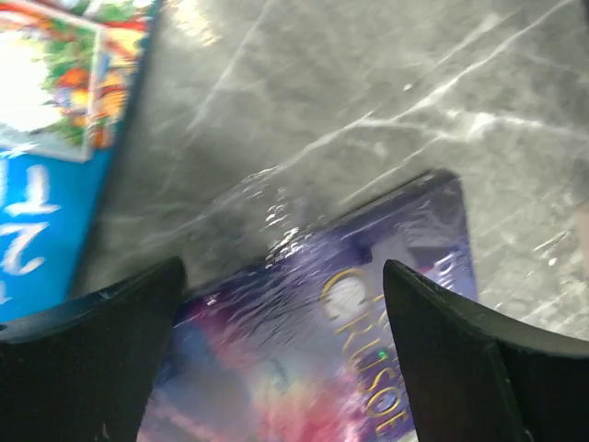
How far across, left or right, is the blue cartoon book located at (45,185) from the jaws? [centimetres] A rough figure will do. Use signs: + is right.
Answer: -7
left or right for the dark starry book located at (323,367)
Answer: right
